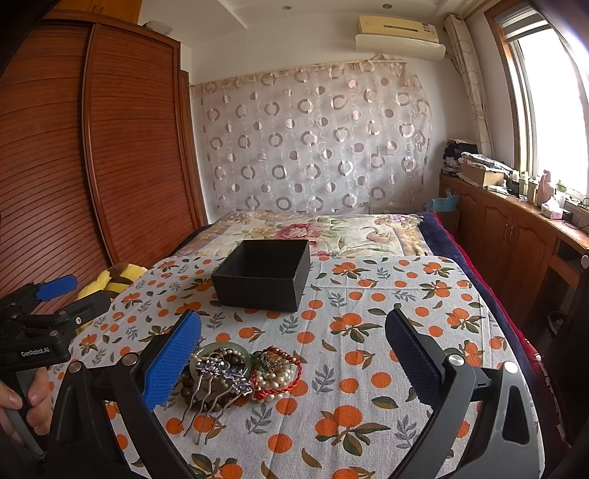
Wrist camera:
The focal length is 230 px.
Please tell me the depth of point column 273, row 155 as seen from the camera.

It's about 2.07 meters away.

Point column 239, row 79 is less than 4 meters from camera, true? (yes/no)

Yes.

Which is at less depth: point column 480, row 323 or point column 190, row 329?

The closer one is point column 190, row 329.

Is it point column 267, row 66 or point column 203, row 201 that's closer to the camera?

Point column 267, row 66 is the nearer one.

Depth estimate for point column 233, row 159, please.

2.14 meters from the camera.

